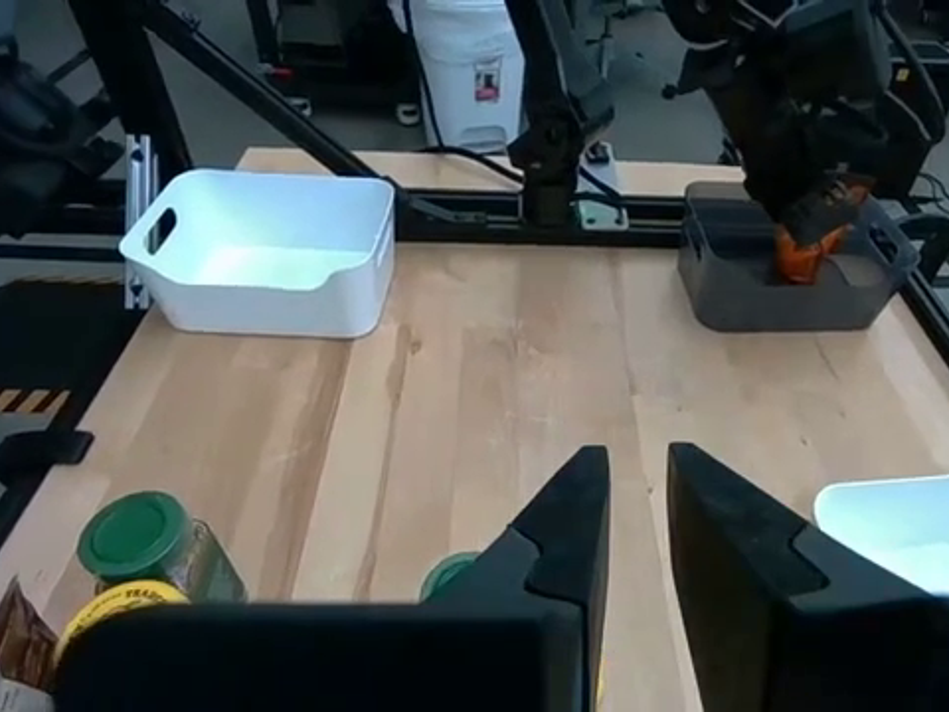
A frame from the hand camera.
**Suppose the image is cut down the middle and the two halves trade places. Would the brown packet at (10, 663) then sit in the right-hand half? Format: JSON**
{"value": "yes"}

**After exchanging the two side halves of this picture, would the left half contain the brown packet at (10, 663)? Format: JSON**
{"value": "no"}

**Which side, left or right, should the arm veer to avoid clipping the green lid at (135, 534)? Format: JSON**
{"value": "right"}

